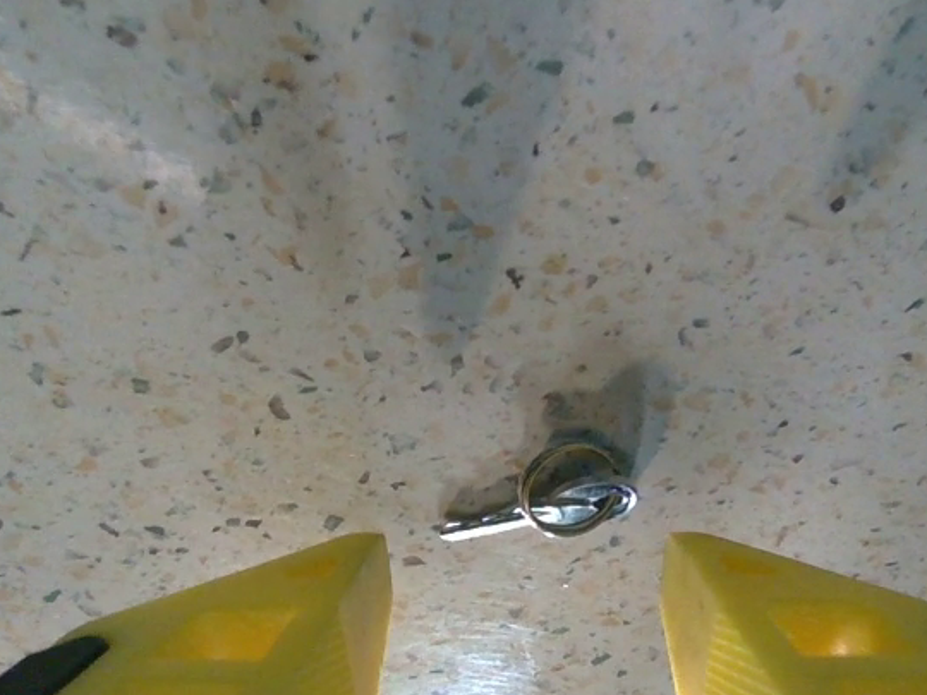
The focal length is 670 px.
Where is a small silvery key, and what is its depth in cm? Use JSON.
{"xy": [546, 505], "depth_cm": 10.2}
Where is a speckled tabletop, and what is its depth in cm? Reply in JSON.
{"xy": [771, 155], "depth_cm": 7.8}
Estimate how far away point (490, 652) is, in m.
0.12
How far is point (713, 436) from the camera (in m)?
0.10
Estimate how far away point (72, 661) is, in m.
0.06
